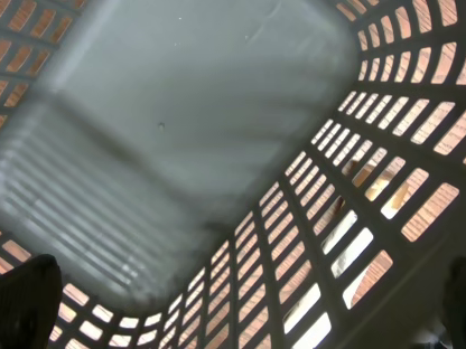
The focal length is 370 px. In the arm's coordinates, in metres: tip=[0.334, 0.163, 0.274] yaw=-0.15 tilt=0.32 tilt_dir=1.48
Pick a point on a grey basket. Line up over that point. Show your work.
Grey basket: pixel (445, 164)
Spot straight below the gripper: (251, 146)
Offset right in the image ≈ 0.084 m
Offset up in the image ≈ 0.020 m (measured in the arm's xy plane; from this camera angle, the point appears below the landing spot)
Image right, in the arm's axes = (cos(yaw), sin(yaw)) = (cos(-0.15), sin(-0.15)) = (0.989, -0.149)
Image up, in the arm's axes = (-sin(yaw), cos(yaw)) = (0.149, 0.989)
Move = offset right × image right + offset up × image up = 0.084 × (0.989, -0.149) + 0.020 × (0.149, 0.989) = (0.086, 0.007) m
Target = tip + move = (0.334, 0.163) + (0.086, 0.007) = (0.420, 0.170) m
Length of the move = √(0.086² + 0.007²) = 0.086 m
Lined up before the move (within 0.02 m)? 0.086 ≥ 0.02, so no
